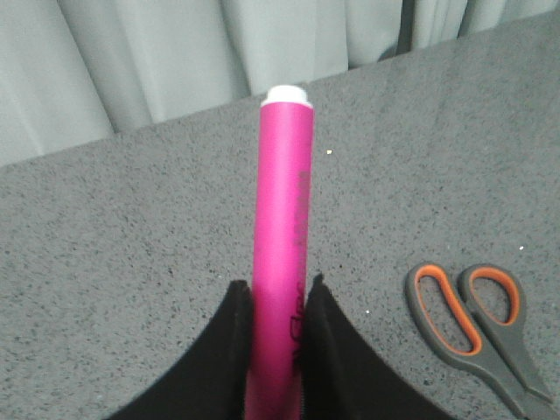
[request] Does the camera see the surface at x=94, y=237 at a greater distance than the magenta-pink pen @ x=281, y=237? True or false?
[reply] true
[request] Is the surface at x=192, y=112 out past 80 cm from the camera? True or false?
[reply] false
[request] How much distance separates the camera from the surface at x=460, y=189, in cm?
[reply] around 37.8 cm
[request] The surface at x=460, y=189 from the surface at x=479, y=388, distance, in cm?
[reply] around 17.4 cm
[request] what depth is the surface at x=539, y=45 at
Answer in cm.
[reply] around 56.2 cm
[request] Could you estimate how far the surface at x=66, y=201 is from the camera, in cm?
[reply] around 36.7 cm
